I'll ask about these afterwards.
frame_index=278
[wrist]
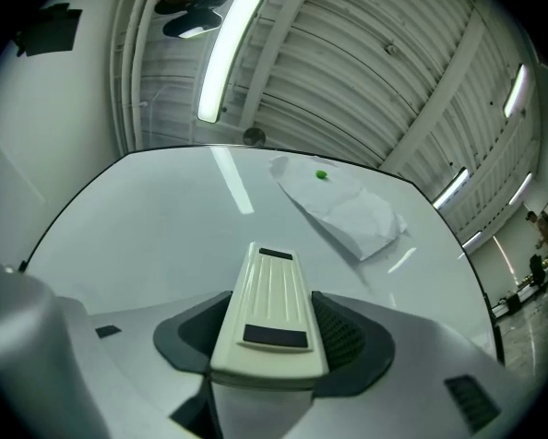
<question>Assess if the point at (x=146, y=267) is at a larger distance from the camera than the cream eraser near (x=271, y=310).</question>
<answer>yes</answer>
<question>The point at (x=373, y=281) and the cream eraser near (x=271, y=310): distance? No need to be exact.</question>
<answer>approximately 15 cm</answer>
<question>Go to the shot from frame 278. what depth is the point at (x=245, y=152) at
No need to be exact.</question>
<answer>approximately 38 cm</answer>
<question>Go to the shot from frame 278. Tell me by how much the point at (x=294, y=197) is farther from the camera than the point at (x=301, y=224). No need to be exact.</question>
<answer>approximately 4 cm</answer>
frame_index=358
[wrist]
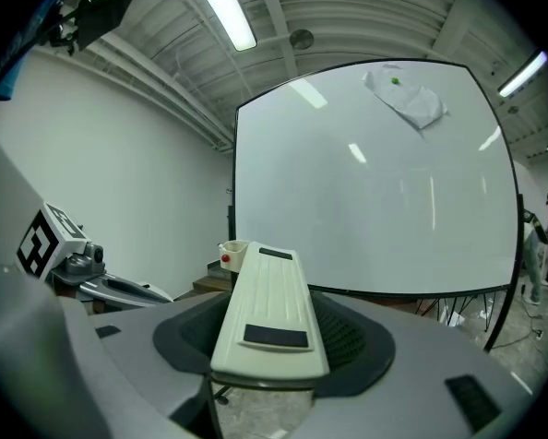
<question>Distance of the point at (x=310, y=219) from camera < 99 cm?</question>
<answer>yes</answer>
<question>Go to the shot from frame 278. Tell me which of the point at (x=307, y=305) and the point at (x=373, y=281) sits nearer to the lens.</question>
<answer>the point at (x=307, y=305)</answer>
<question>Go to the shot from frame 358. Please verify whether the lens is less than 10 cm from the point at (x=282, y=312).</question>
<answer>yes</answer>
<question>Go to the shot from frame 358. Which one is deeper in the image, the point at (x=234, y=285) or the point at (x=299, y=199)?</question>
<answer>the point at (x=234, y=285)</answer>
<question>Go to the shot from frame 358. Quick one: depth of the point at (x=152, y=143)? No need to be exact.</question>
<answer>approximately 133 cm</answer>
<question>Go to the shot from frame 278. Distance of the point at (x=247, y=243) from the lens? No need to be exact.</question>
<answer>approximately 17 cm</answer>
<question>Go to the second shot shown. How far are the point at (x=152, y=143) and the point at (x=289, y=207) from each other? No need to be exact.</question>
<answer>approximately 204 cm</answer>
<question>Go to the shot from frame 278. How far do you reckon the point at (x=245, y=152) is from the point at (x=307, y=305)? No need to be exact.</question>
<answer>approximately 41 cm</answer>
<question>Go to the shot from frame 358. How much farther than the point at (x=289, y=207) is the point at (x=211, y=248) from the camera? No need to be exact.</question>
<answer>approximately 195 cm</answer>
